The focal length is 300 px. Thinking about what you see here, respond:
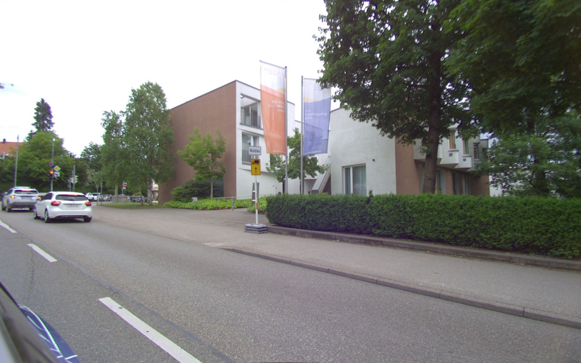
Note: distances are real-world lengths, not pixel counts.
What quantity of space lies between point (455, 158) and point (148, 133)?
24902 millimetres

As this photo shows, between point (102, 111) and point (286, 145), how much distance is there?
21.2m

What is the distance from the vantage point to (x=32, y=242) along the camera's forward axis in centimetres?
834

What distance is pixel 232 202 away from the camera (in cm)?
2033

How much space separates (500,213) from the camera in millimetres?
6777

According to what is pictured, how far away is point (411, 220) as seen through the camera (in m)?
8.09

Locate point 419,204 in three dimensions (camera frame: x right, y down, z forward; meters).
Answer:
(3.53, 0.63, 7.95)

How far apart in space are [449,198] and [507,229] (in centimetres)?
132

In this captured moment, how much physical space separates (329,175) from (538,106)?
795 inches

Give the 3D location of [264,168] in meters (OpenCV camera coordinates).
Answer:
(-1.91, -1.06, 27.23)

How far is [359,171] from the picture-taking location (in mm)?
20848

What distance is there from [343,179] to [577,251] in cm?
1586

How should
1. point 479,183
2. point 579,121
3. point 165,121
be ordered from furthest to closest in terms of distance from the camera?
point 479,183
point 165,121
point 579,121

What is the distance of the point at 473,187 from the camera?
3264 cm

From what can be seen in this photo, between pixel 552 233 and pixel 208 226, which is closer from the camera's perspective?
pixel 552 233

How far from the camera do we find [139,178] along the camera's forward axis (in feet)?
83.1

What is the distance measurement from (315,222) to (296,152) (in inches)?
492

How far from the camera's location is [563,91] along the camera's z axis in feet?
20.8

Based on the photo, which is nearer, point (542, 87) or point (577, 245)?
point (577, 245)

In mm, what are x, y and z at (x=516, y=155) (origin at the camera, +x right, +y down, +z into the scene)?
(17068, -1786, 22408)

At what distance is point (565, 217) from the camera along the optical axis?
240 inches

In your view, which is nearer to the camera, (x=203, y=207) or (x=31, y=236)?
(x=31, y=236)

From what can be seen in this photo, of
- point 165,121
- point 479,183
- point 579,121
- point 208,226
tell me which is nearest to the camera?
point 208,226
